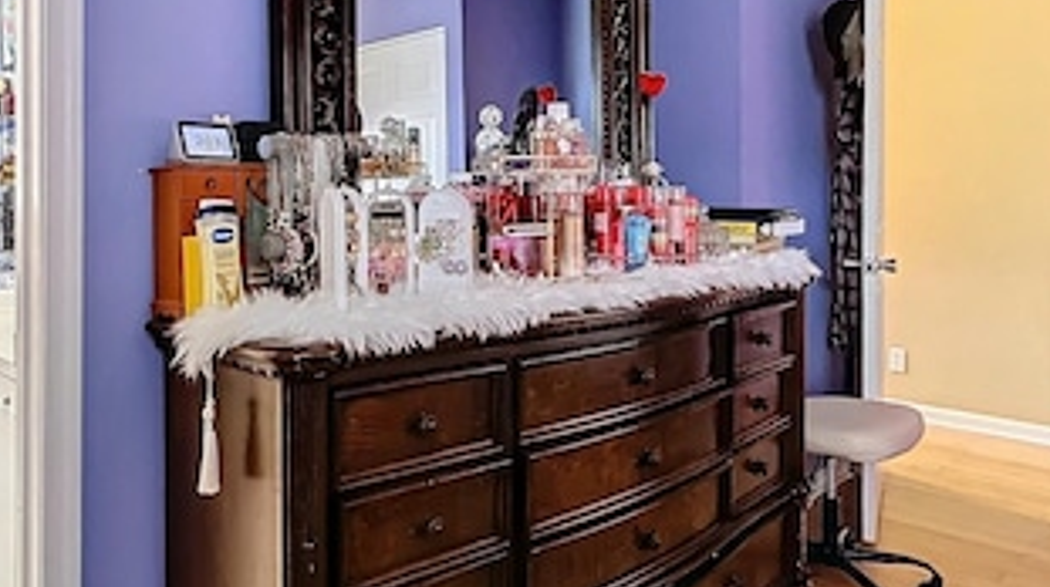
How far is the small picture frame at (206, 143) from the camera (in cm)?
166.7
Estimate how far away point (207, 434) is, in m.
1.438
